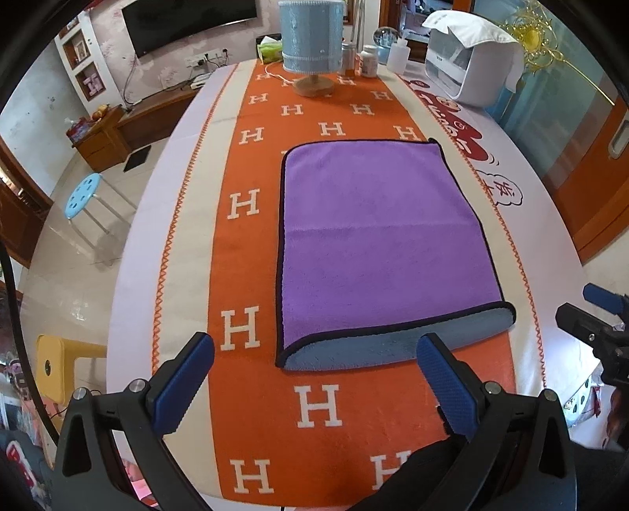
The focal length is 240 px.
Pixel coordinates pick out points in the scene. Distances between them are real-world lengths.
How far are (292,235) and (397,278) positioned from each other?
0.443 feet

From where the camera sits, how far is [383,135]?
38.7 cm

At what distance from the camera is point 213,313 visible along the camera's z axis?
0.26m

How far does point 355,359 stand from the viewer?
0.726ft

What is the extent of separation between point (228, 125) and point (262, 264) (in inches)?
13.32

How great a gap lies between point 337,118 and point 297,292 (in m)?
0.36

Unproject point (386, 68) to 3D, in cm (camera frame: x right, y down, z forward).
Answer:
(24.0, -64.8, 56.6)

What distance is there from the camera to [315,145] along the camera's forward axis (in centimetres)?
36.4

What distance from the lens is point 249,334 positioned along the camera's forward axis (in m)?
0.25

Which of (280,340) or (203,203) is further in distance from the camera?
(203,203)

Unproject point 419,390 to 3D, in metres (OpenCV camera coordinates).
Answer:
(0.113, 0.132, 0.215)

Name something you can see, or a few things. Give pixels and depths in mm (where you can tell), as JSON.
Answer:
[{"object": "white appliance", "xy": [468, 59]}, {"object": "blue stool", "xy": [85, 195]}, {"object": "orange H-patterned runner", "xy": [319, 409], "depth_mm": 213}, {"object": "purple towel", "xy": [377, 236], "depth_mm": 289}]

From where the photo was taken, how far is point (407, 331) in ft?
0.75

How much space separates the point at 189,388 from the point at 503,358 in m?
0.33

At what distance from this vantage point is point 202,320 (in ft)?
0.83

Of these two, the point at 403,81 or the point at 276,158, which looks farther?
the point at 403,81

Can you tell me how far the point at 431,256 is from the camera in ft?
0.91
